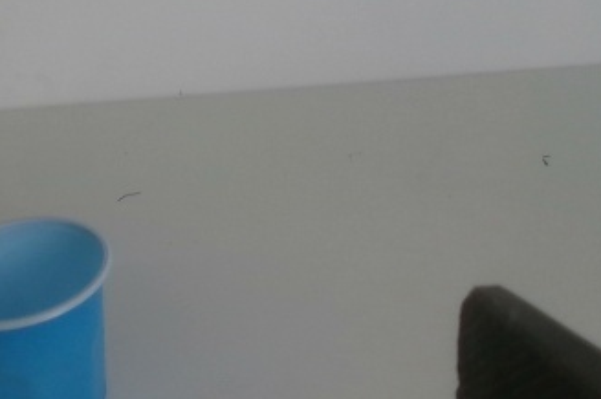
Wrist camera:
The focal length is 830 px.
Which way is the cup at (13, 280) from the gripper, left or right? left
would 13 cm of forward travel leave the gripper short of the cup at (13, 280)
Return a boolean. true
